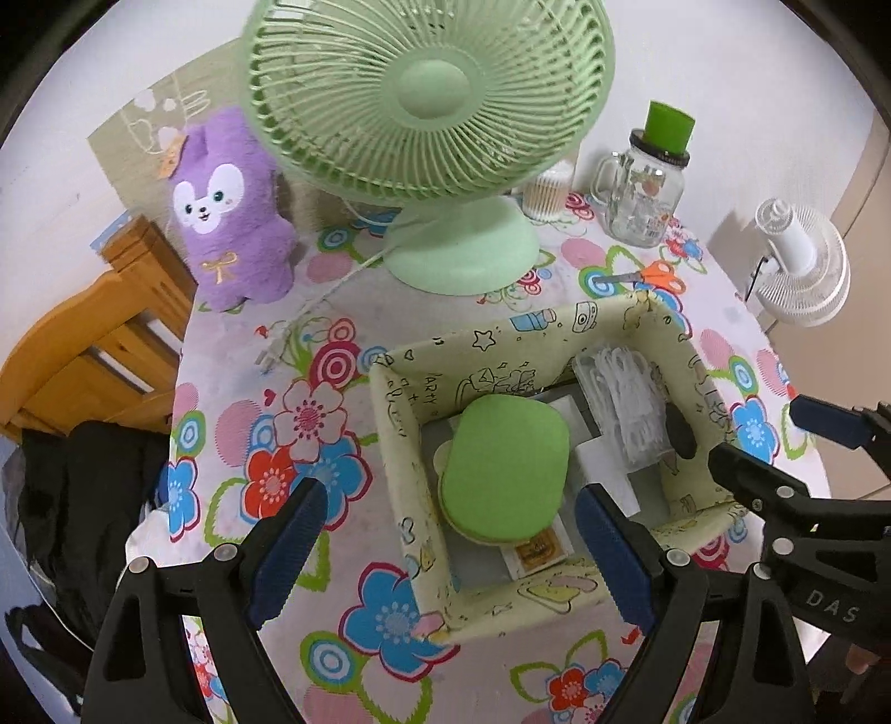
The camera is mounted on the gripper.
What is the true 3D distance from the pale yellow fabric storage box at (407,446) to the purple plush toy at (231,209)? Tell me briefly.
Approximately 11.0 inches.
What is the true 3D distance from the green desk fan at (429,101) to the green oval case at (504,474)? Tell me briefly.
Approximately 8.2 inches.
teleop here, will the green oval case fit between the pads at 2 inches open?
nope
